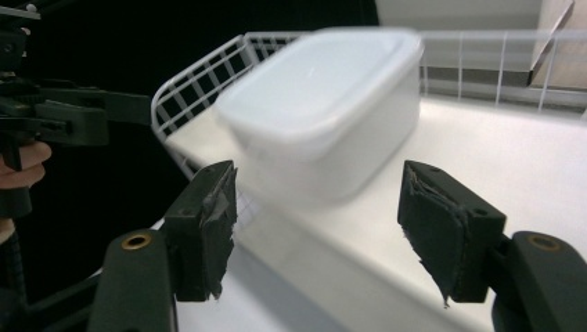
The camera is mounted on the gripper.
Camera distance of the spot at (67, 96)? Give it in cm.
about 24.2 cm
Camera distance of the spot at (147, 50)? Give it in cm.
about 93.9 cm
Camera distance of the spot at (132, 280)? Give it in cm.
about 5.7 cm
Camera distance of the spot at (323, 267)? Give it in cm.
about 37.0 cm
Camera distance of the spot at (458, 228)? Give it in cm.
about 7.2 cm
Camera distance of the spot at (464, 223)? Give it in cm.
about 7.0 cm
